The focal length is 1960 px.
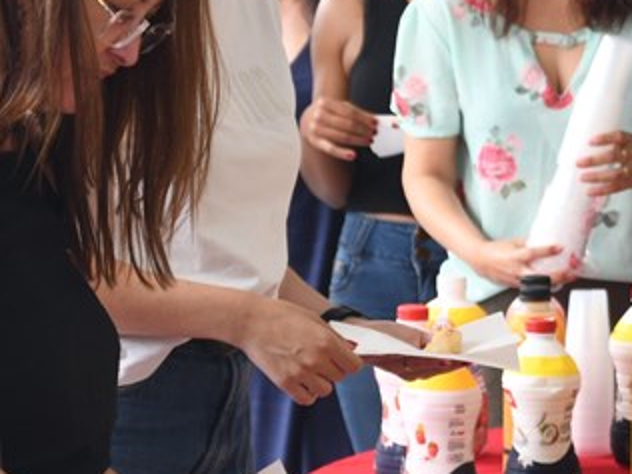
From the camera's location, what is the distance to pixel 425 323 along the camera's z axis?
2.48 m

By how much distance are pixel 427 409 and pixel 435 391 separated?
23mm

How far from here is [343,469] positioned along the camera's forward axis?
2.60 meters

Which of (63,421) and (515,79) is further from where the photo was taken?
(515,79)

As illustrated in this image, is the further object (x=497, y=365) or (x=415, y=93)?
(x=415, y=93)

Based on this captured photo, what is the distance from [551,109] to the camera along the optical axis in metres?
3.13

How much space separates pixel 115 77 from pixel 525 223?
142 cm

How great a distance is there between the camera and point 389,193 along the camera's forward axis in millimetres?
3577

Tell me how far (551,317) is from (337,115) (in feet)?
4.18

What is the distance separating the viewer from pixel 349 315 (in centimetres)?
237

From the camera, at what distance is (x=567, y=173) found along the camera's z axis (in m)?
2.96

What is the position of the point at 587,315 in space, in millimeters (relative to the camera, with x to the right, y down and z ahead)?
(353, 102, 2536)

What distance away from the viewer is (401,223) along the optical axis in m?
3.54

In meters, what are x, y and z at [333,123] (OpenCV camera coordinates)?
(0.03, -0.21, 3.58)

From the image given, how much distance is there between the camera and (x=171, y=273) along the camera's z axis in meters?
2.04

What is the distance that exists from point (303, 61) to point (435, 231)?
0.89 metres

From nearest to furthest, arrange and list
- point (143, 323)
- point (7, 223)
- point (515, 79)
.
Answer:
point (7, 223) → point (143, 323) → point (515, 79)

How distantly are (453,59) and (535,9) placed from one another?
160 millimetres

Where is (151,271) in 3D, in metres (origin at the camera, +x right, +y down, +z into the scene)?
(-0.17, 0.04, 2.07)

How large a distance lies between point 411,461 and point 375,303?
49.7 inches

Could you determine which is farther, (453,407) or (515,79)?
(515,79)

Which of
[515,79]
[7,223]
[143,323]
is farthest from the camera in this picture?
[515,79]

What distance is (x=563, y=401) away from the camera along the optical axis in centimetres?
225
